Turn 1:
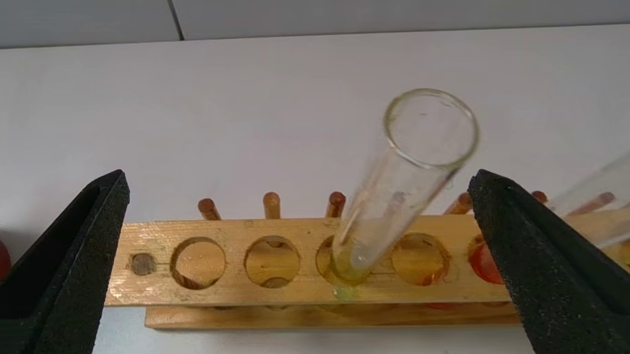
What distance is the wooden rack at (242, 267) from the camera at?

17.8 cm.

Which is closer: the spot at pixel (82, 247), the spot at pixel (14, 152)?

The spot at pixel (82, 247).

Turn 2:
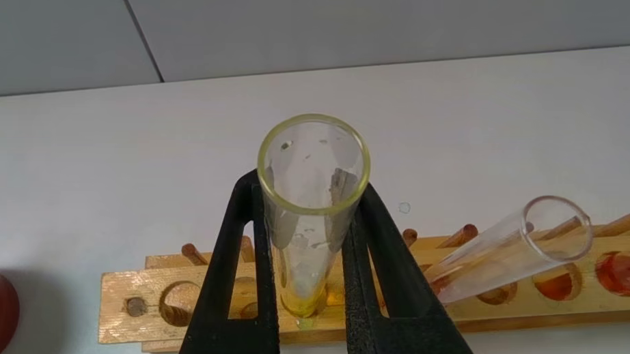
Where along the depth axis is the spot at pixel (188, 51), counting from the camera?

34.3 cm.

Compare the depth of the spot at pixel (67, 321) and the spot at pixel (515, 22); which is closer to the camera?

The spot at pixel (67, 321).

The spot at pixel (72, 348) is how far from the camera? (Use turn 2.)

27.9 cm.

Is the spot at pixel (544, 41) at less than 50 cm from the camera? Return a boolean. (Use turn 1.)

True

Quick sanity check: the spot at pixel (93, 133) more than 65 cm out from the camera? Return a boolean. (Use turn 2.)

False

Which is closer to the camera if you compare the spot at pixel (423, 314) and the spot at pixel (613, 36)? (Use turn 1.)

The spot at pixel (423, 314).

